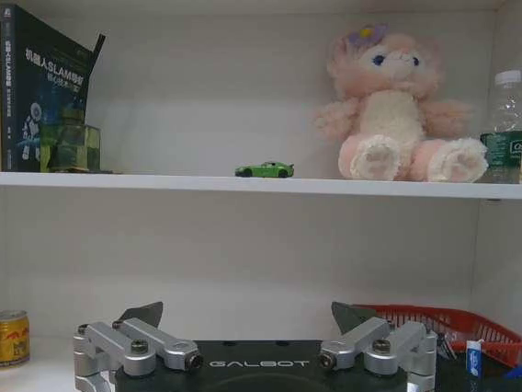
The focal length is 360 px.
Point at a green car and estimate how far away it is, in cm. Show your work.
Location: (266, 170)
Edge pixels: (235, 169), (294, 169)
Apparent size = 294 − 235 = 59 px
Physical size ≈ 8.2 cm
Distance from the camera = focal length × physical size ÷ apparent size = 360 × 8.2 ÷ 59 = 50.0 cm
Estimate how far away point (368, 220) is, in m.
0.703
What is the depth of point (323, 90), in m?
0.689
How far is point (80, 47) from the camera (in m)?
0.690
